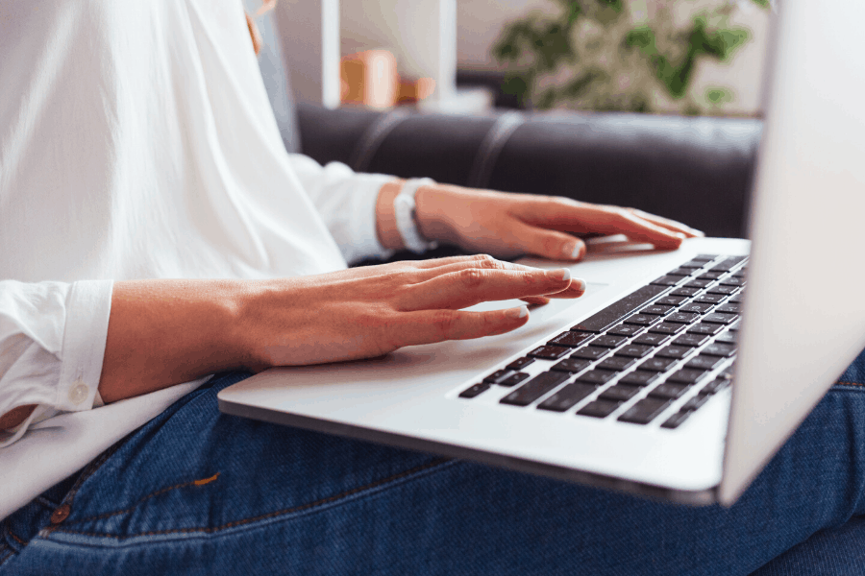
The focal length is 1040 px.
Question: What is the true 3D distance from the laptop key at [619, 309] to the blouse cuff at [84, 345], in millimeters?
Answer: 307 millimeters

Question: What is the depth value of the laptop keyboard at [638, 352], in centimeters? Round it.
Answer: 55 centimeters

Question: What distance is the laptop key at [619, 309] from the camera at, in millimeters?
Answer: 626 millimeters

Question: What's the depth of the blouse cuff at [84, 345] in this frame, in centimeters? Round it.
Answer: 55 centimeters

